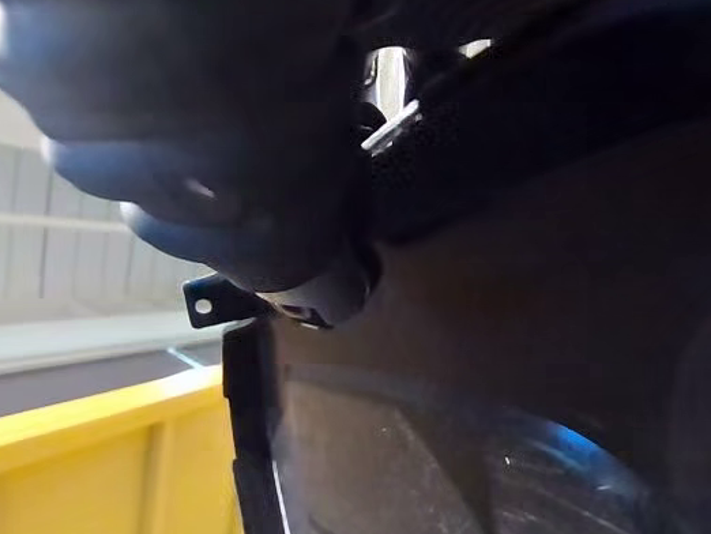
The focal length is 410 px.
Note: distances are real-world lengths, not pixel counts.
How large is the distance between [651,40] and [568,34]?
0.01 m

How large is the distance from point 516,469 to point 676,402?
3.6cm

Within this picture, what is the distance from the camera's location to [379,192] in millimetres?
89

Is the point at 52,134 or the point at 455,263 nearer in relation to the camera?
the point at 52,134

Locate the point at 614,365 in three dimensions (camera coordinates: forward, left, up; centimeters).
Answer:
(8.3, -5.3, -2.0)

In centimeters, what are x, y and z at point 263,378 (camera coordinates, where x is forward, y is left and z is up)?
(13.7, 3.0, -3.7)

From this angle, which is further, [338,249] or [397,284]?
[397,284]

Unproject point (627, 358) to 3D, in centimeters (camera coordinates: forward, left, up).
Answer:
(8.2, -5.5, -1.8)

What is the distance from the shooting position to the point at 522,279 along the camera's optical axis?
3.56 inches

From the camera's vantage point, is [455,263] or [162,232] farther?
[455,263]

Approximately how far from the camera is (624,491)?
3.26 inches

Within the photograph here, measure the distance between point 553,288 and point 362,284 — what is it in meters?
0.04

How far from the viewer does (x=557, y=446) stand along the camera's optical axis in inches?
3.52

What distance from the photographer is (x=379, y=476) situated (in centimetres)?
11.4

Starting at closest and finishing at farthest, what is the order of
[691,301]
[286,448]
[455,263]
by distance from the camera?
[691,301], [455,263], [286,448]

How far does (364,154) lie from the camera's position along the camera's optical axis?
7.2 cm

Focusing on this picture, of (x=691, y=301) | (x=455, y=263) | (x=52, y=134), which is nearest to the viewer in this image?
(x=52, y=134)

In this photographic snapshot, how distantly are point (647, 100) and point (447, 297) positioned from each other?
2.18 inches

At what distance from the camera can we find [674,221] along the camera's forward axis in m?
0.08

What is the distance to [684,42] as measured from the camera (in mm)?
67

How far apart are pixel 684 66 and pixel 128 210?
3.75 inches

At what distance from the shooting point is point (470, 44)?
0.08 m

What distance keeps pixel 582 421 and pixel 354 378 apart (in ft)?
0.18
